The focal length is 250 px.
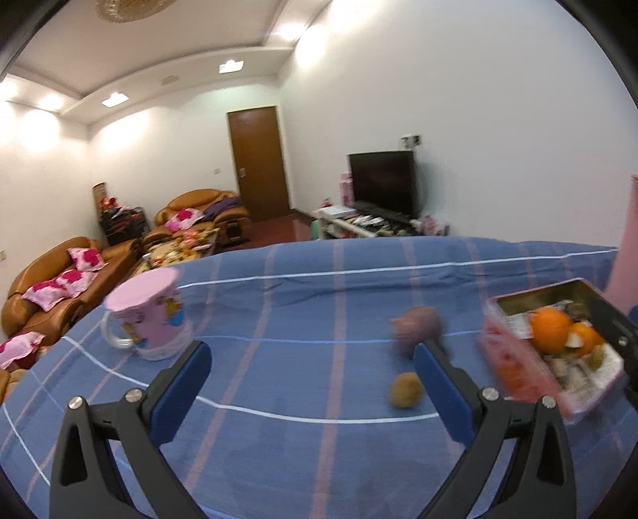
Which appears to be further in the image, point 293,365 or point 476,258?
point 476,258

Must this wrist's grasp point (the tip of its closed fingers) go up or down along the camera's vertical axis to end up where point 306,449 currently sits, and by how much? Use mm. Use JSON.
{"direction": "down", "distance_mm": 89}

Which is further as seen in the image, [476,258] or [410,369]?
[476,258]

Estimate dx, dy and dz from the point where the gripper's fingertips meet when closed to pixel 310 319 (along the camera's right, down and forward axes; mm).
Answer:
(-2, 17, 143)

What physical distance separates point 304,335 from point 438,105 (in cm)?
154.9

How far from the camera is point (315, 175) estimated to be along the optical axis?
3.127m

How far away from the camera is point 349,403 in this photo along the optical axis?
0.175 meters

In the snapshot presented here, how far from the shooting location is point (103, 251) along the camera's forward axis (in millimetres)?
2476

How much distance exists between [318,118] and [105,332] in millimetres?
3047

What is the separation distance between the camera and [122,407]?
1.99 inches

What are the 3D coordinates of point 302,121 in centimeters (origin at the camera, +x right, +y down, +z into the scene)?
(-14.6, -215.8, 301.6)

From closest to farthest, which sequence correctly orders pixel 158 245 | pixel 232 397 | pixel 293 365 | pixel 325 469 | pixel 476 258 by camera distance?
pixel 325 469
pixel 232 397
pixel 293 365
pixel 476 258
pixel 158 245

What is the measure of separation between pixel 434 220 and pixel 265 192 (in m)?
3.368

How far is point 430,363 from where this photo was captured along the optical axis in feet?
0.289

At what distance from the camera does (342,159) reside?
92.87 inches

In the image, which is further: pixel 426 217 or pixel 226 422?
pixel 426 217

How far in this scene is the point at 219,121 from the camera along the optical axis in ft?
11.099

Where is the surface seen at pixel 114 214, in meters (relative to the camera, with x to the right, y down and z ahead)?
(-3.057, -0.899, 2.778)

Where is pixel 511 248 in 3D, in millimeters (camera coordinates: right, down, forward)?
(276, -35, 254)

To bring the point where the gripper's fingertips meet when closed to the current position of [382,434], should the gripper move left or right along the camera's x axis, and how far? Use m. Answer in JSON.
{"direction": "right", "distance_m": 0.051}

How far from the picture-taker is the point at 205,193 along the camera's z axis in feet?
11.322

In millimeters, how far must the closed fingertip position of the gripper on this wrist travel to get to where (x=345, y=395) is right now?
88

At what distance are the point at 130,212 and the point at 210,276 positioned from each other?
3.895m

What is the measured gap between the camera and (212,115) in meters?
3.295

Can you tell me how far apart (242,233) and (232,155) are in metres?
1.628

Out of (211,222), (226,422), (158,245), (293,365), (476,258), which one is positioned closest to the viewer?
(226,422)

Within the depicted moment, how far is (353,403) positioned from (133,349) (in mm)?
282
